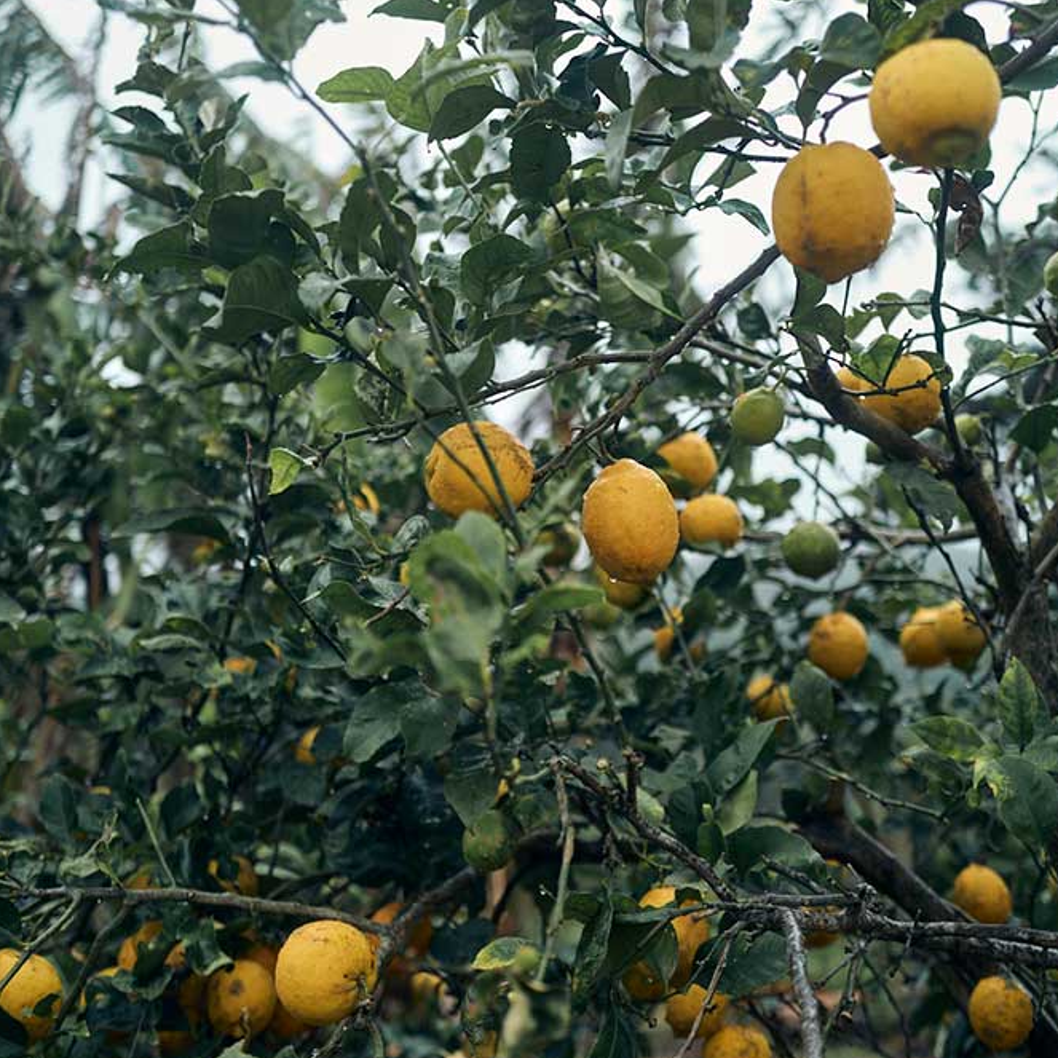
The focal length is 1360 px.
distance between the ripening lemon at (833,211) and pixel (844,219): 0.3 inches.
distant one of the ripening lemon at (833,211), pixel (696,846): Pixel (696,846).
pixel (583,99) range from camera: 35.3 inches.
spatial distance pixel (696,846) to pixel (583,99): 20.5 inches.
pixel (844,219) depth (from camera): 30.4 inches.
